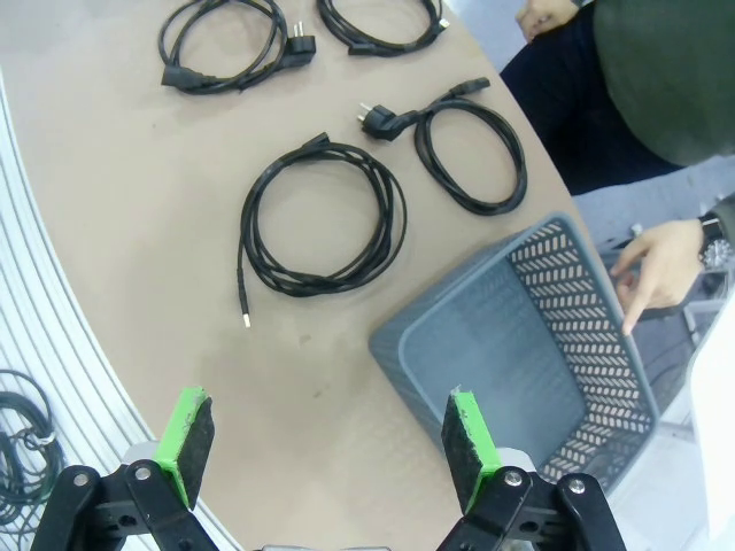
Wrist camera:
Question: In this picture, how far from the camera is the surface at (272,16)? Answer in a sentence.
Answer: The camera is separated from the surface at (272,16) by 443 millimetres.

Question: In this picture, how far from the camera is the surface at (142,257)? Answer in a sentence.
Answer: The camera is separated from the surface at (142,257) by 383 millimetres.

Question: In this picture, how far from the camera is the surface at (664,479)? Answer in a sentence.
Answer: The camera is separated from the surface at (664,479) by 918 millimetres.

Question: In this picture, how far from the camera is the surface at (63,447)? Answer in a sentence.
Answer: The camera is separated from the surface at (63,447) by 347 millimetres.

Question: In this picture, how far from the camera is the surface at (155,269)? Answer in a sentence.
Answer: The camera is separated from the surface at (155,269) by 385 millimetres.

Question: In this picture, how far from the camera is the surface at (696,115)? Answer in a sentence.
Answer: The camera is separated from the surface at (696,115) by 451 millimetres.

